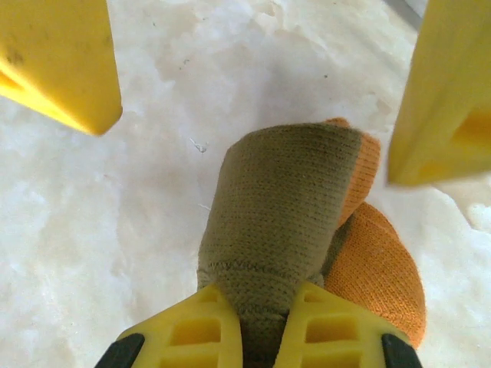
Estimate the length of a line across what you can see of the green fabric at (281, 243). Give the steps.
True size ~ 3.6 cm
Edges: (207, 223), (325, 255)
Size in the image = sqrt((325 - 207)**2 + (255 - 223)**2) = 122 px
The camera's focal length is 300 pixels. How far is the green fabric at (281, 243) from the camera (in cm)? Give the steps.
Depth = focal length * true size / size in the image = 300 * 3.6 / 122 = 8.9 cm
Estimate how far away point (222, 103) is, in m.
0.160
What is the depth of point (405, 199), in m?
0.144
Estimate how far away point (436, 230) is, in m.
0.138
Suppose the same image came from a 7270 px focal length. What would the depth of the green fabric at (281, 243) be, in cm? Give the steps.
Depth = focal length * true size / size in the image = 7270 * 3.6 / 122 = 214.5 cm
